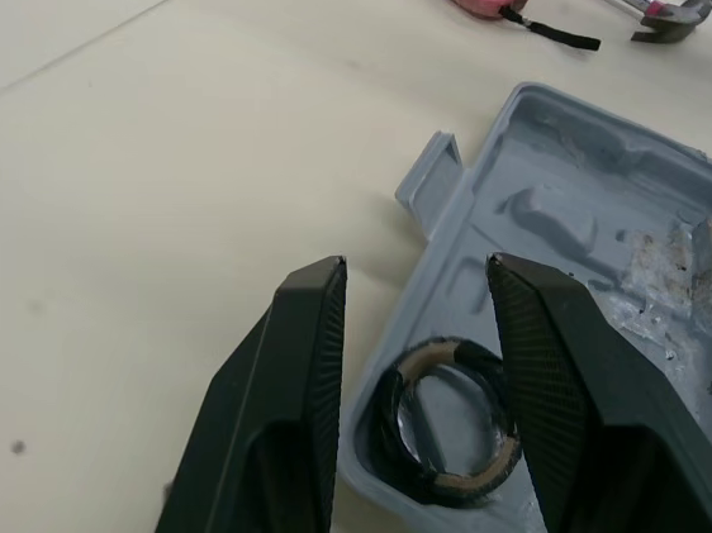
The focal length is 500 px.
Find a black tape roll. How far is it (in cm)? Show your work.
Position in the image: (416, 479)
Opposite edges: (421, 343), (457, 506)
Size in the image = sqrt((457 - 421)**2 + (506 - 343)**2) = 167 px
True size ~ 4.6 cm
Distance = focal length * true size / size in the image = 500 * 4.6 / 167 = 13.8 cm
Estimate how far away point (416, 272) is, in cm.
17.1
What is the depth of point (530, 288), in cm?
7.7
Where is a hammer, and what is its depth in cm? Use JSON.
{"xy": [669, 20], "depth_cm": 32.3}
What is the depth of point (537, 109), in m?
0.239
